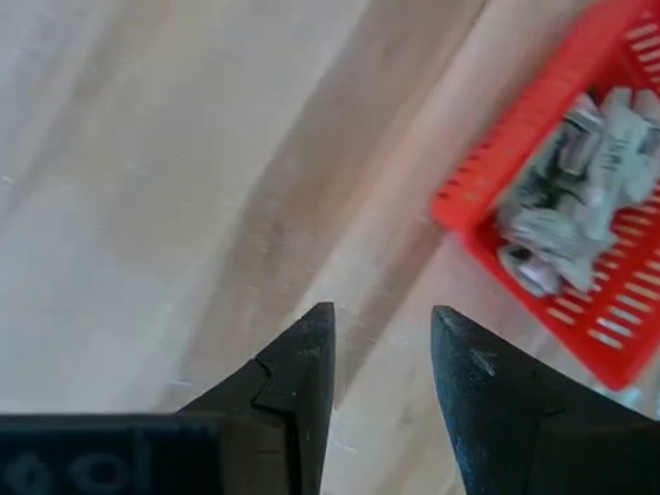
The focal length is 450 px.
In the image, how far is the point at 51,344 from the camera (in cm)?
17.4

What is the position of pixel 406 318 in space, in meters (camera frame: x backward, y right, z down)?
(-0.213, 0.037, 0.034)

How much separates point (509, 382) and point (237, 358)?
147 millimetres

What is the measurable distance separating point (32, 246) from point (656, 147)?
278 mm

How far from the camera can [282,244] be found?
190 mm

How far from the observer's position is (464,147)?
0.204 m

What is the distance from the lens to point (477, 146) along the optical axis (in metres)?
0.203

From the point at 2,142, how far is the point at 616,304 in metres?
0.259

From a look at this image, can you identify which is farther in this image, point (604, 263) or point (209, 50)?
point (604, 263)

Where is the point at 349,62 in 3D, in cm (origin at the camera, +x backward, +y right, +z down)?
(-18.3, 0.8, -7.6)

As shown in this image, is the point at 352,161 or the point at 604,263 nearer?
the point at 352,161

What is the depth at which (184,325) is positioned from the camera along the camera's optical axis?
0.186 m

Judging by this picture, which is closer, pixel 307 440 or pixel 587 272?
pixel 307 440

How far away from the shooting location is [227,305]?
18.9 cm

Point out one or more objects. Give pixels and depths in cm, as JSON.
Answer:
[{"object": "basket", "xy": [579, 179], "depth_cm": 19.6}]

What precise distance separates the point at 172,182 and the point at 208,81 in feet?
0.133

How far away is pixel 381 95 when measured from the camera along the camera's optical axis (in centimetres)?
18.9

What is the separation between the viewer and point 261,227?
0.186 meters
